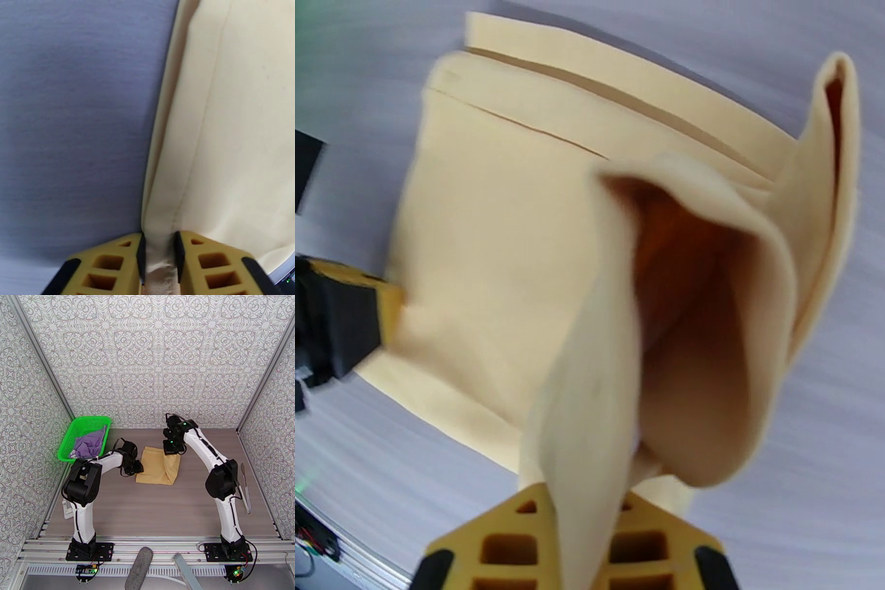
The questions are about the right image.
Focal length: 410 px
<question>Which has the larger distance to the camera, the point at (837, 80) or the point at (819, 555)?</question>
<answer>point at (819, 555)</answer>
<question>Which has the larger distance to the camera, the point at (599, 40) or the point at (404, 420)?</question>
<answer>point at (404, 420)</answer>
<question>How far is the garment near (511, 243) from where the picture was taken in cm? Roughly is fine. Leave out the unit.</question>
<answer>23</answer>
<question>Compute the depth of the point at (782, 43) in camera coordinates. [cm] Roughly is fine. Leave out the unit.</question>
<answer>17</answer>
